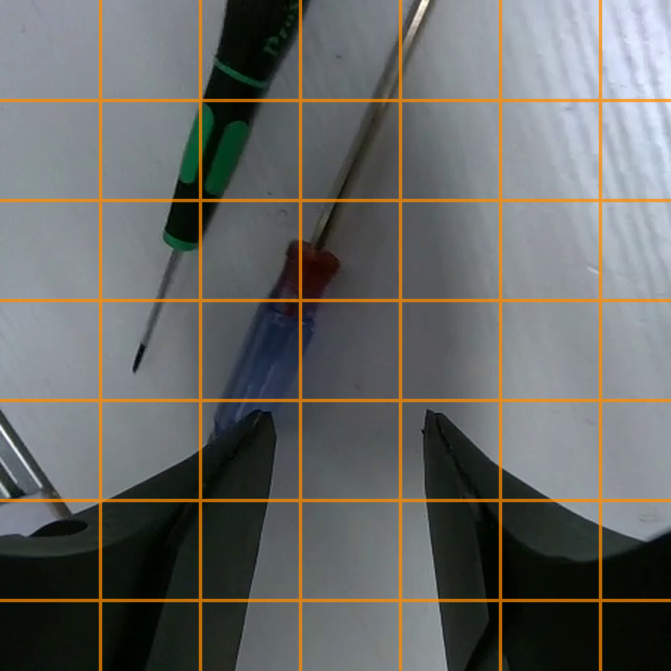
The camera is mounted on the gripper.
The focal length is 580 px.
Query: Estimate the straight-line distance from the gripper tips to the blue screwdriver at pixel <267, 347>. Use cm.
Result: About 3.5 centimeters.
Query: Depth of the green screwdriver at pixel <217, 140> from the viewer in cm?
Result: Maybe 14.5 centimeters.
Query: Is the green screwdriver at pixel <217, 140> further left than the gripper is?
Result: yes
